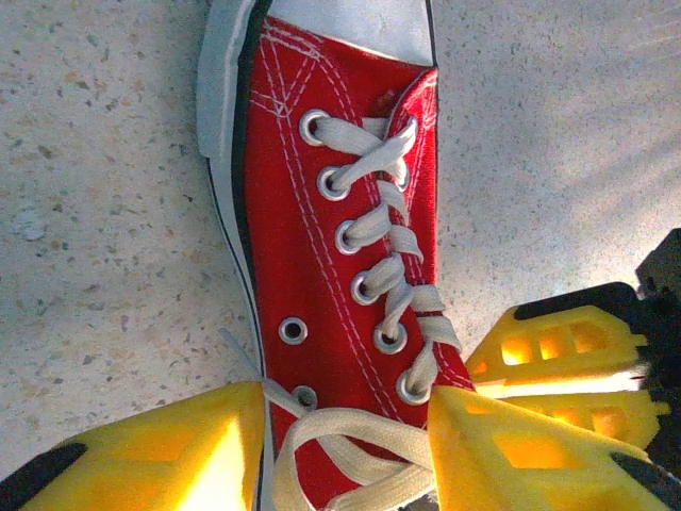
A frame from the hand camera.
- How far must the end effector move forward until its tips are level with the shoe at 320,212?
(A) 41 millimetres (B) 66 millimetres
- A
- The gripper needs to line up with the shoe at 320,212; what side-to-side move does that take, in millimetres? A rough figure will do.
- Left by 7 millimetres.
- How far vertically does the shoe at 320,212 sit from the gripper's forward line, in the gripper's own frame?
(A) up by 31 millimetres (B) down by 31 millimetres
- A
